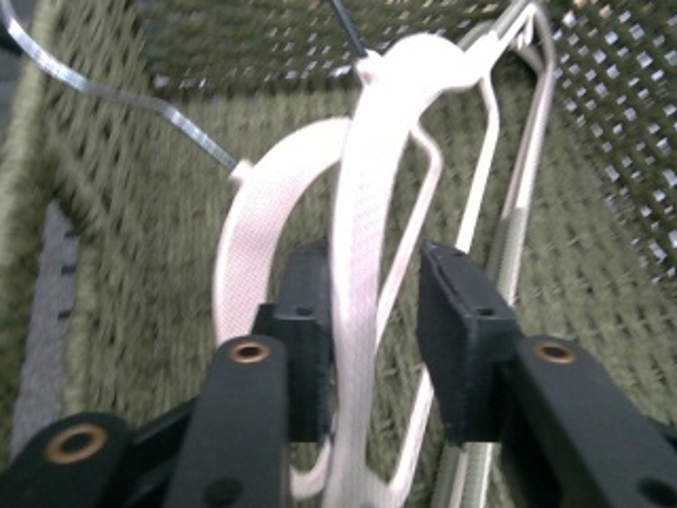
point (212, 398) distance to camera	6.1 cm
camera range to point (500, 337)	7.5 cm
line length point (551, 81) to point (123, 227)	26.0 cm
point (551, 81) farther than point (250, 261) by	15.3 cm
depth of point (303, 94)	28.0 cm
